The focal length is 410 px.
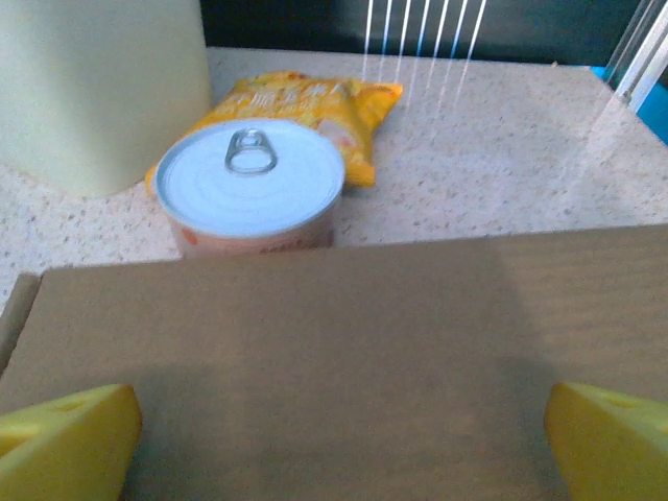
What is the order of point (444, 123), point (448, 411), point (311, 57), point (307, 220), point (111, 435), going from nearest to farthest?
point (111, 435) → point (448, 411) → point (307, 220) → point (444, 123) → point (311, 57)

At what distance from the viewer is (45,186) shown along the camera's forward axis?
24.5cm

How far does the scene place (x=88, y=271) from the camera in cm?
13.4

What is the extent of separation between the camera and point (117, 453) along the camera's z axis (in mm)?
86

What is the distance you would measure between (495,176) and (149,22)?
22.5 cm

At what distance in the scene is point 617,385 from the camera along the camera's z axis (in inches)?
4.31

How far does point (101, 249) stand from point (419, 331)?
17.5 cm

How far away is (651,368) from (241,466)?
0.371 ft

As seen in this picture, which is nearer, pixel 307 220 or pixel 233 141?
pixel 307 220

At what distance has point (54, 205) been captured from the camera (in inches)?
9.21

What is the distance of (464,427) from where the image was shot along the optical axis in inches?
4.00

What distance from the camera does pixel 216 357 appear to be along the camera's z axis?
0.114 metres

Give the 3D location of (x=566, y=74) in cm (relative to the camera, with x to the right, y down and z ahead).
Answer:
(22.8, -17.8, 39.9)

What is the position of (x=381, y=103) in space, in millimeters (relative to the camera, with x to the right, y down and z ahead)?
(31, -102, 275)

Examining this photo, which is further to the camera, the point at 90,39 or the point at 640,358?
the point at 90,39

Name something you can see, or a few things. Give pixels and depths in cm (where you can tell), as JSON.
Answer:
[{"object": "yellow snack bag", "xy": [318, 104], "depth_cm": 24.6}, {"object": "pull-ring lid", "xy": [249, 193]}]

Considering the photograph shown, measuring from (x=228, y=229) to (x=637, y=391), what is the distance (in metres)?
0.131

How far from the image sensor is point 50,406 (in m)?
0.080
